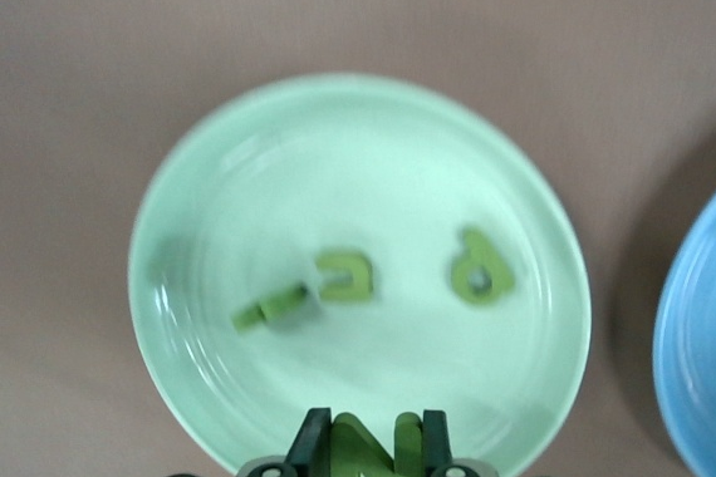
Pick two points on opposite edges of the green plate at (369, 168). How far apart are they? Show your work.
True span ≈ 19.0 cm
Edge pixels: (129, 267), (587, 283)
Span in the image = √((587 - 129)² + (283 - 267)²) = 458 px
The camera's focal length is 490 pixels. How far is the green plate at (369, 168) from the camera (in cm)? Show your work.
Depth = focal length · true span / span in the image = 490 · 19.0 / 458 = 20.3 cm
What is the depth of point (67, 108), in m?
0.225
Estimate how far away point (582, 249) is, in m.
0.208
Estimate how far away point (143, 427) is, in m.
0.270
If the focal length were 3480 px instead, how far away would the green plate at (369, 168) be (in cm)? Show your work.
Depth = focal length · true span / span in the image = 3480 · 19.0 / 458 = 144.4 cm
